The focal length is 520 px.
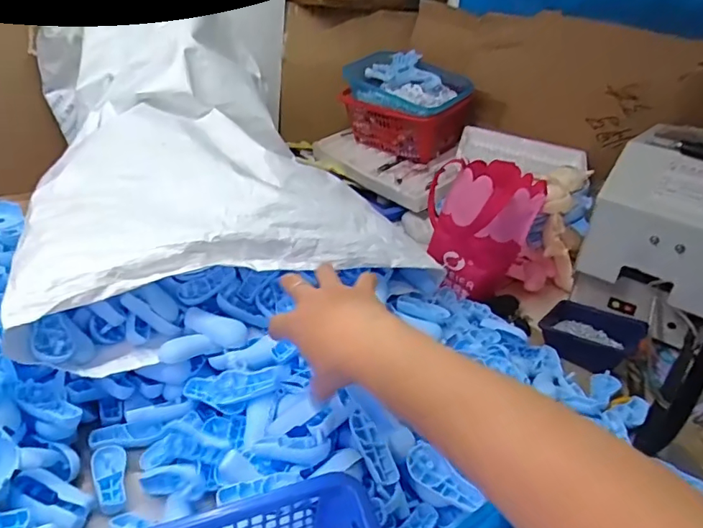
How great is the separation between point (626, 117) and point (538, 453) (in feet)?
3.234

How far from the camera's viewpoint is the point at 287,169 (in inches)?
28.91

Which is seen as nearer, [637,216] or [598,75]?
[637,216]

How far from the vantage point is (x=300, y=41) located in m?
1.276

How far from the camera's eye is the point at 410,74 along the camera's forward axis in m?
1.136

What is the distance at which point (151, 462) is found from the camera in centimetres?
49.4

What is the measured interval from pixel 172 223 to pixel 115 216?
0.060 m

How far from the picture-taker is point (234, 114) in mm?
778

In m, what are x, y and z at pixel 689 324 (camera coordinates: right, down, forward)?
(0.471, 0.084, 0.721)

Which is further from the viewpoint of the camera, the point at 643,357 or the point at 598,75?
the point at 598,75

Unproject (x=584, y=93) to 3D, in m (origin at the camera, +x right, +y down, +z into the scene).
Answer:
(0.511, -0.375, 1.138)

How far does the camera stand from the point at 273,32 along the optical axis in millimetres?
1236

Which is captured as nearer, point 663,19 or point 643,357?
point 643,357

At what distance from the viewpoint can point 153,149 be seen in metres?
0.600

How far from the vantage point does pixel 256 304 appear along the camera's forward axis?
588mm

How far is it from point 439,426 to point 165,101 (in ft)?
1.985

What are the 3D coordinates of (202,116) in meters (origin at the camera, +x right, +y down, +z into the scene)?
(-0.214, -0.211, 0.743)

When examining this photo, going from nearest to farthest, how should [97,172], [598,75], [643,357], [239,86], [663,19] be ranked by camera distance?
[97,172] < [643,357] < [239,86] < [663,19] < [598,75]

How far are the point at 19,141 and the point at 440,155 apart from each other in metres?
0.889

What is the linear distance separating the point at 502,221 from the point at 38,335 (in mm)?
592

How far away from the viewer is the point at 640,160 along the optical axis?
2.393 feet

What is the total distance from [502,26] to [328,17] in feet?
1.346

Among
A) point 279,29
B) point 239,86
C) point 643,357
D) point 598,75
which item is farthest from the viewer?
point 279,29
